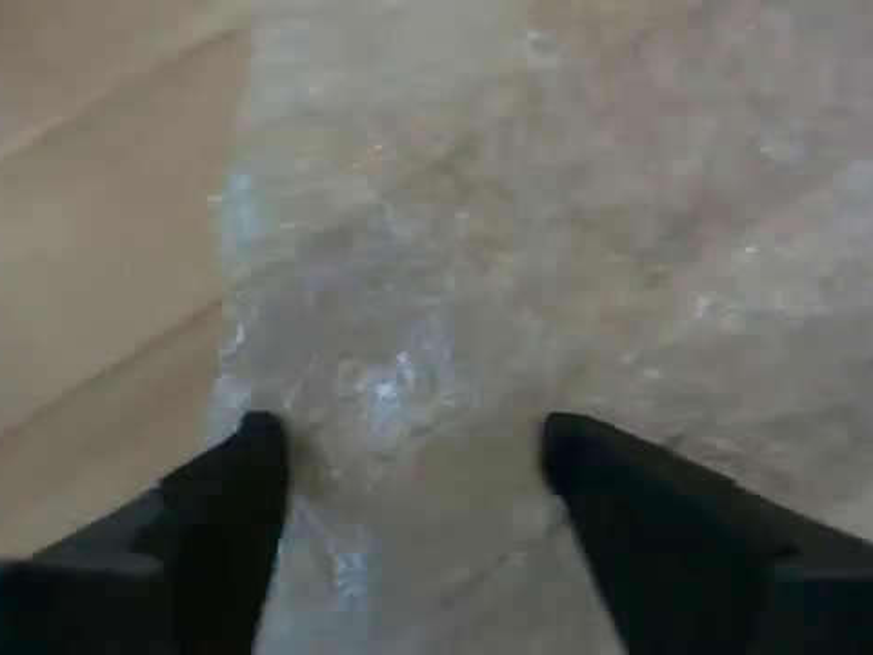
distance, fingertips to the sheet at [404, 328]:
2 centimetres
